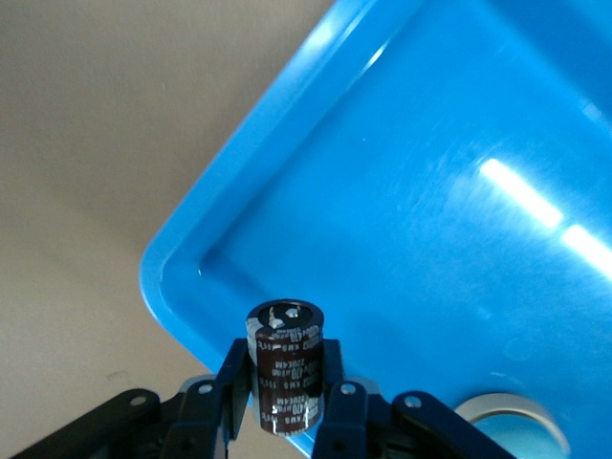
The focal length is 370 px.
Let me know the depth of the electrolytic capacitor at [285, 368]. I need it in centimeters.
The electrolytic capacitor at [285, 368] sits about 13.7cm away.
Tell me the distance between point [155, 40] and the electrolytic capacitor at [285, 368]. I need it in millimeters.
Straight line: 191mm.
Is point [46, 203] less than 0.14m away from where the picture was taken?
No
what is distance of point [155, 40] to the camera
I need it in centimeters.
Point [155, 40] sits about 20.8cm away.
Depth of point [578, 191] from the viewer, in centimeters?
It's 18.4cm away.
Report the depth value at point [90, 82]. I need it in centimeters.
22.2cm.
